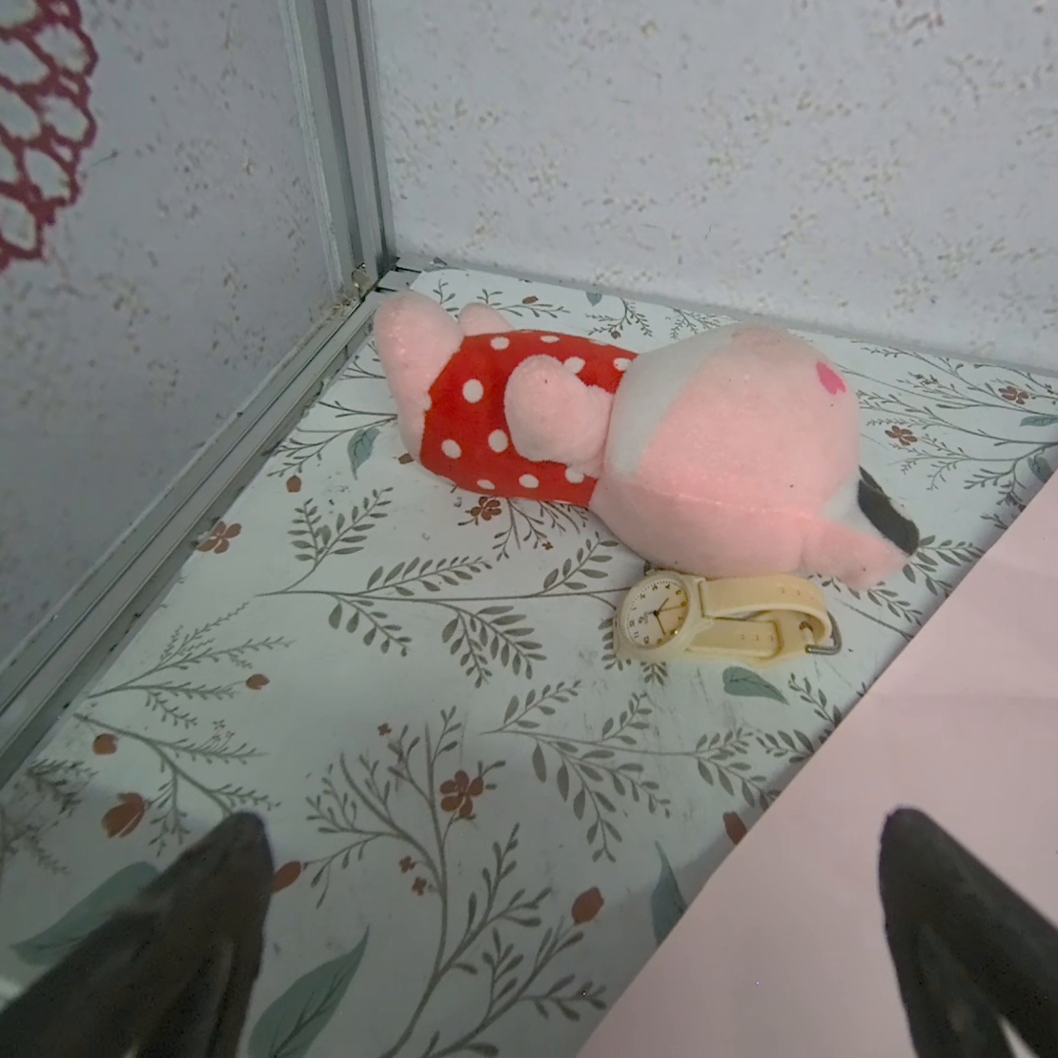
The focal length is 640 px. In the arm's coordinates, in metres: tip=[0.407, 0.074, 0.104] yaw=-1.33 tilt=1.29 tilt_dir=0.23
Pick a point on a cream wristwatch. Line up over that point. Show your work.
Cream wristwatch: pixel (710, 619)
Going straight down, the gripper lands at: (557, 1007)
Error right in the picture ≈ 0.049 m
Error up in the picture ≈ 0.096 m
Picture right, in the arm's axes = (cos(yaw), sin(yaw)) = (cos(-1.33), sin(-1.33)) = (0.238, -0.971)
Picture up, in the arm's axes = (-sin(yaw), cos(yaw)) = (0.971, 0.238)
Move = error right * picture right + error up * picture up = 0.049 * (0.238, -0.971) + 0.096 * (0.971, 0.238) = (0.105, -0.025) m
Target = tip + move = (0.407, 0.074) + (0.105, -0.025) = (0.512, 0.049) m
Length of the move = sqrt(0.105^2 + (-0.025)^2) = 0.108 m
Lined up to begin with (within 0.02 m)? 0.108 >= 0.02, so no
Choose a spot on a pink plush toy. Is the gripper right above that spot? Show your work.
Pink plush toy: pixel (642, 451)
Going straight down, the gripper lands at: (557, 1007)
Error right in the picture ≈ 0.021 m
Error up in the picture ≈ 0.119 m
Picture right, in the arm's axes = (cos(yaw), sin(yaw)) = (cos(-1.33), sin(-1.33)) = (0.238, -0.971)
Picture up, in the arm's axes = (-sin(yaw), cos(yaw)) = (0.971, 0.238)
Move = error right * picture right + error up * picture up = 0.021 * (0.238, -0.971) + 0.119 * (0.971, 0.238) = (0.121, 0.008) m
Target = tip + move = (0.407, 0.074) + (0.121, 0.008) = (0.528, 0.082) m
Length of the move = sqrt(0.121^2 + 0.008^2) = 0.121 m
Lined up (within 0.02 m)? 0.121 >= 0.02, so no
